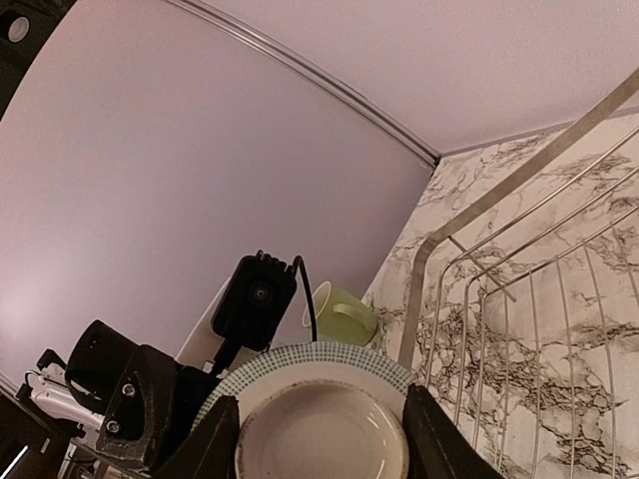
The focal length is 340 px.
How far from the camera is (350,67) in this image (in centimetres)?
59.5

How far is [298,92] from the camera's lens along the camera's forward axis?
0.678 meters

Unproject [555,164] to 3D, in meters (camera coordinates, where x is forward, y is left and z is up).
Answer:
(0.333, -0.291, 0.087)

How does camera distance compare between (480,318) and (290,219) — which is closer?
(480,318)

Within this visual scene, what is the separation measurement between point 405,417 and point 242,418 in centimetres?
5.0

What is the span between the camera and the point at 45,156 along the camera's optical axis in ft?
1.921

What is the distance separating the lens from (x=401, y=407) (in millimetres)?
94

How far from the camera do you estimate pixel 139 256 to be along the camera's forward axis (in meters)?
0.640

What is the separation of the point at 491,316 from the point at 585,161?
20.2 cm

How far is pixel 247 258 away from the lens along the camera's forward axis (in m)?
0.190

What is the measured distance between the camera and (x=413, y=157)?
73.1cm

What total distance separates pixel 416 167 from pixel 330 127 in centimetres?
21.2

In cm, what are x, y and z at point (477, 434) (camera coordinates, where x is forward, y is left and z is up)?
(24.7, -14.8, -17.6)

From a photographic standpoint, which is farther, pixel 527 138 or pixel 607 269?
pixel 527 138

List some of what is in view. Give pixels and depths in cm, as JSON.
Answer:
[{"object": "pale green cup", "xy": [344, 314], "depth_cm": 49.0}]

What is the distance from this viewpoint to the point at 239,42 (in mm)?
648

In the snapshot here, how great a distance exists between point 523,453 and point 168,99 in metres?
0.778

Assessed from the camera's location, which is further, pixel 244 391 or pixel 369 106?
pixel 369 106
